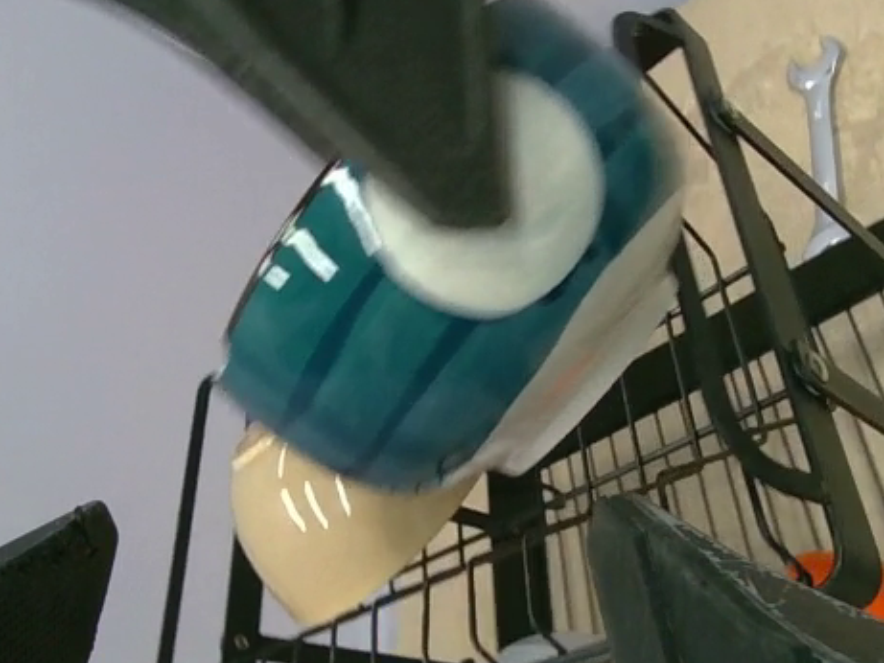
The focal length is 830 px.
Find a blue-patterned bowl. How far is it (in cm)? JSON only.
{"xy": [434, 343], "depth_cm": 14.0}
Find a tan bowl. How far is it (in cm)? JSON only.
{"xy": [332, 531], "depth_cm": 28.1}
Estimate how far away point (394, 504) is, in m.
0.28
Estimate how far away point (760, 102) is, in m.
0.56
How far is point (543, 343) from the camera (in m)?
0.14
